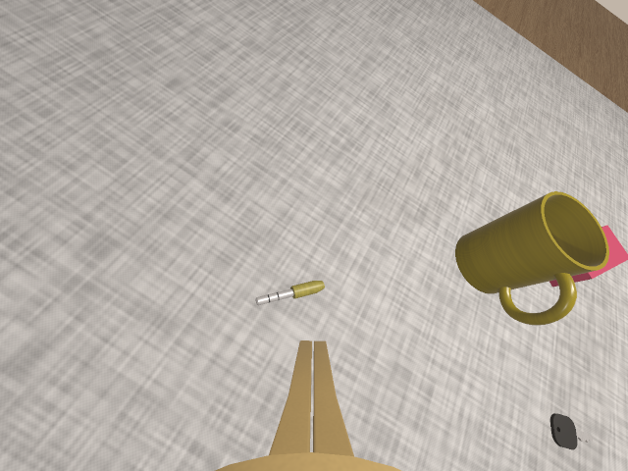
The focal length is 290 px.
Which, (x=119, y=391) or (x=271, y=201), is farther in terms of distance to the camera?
(x=271, y=201)

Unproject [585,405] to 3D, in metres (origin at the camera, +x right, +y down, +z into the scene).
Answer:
(0.267, 0.167, 0.281)

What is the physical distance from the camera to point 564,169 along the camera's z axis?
43.1 centimetres

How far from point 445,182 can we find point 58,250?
37.4cm

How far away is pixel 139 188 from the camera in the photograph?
0.763 feet

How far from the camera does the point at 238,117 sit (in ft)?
0.948

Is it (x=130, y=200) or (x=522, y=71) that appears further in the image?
(x=522, y=71)

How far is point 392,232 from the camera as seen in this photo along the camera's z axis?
29.1cm

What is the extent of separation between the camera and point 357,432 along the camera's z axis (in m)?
0.213

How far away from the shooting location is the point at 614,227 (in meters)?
0.412

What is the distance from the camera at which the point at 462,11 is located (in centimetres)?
53.1

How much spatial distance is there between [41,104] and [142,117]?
7.3 cm

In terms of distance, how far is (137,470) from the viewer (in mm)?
170

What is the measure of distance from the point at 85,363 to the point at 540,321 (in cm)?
33.4

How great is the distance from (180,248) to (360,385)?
178 millimetres

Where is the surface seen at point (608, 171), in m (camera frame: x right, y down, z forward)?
(0.482, -0.105, 0.468)
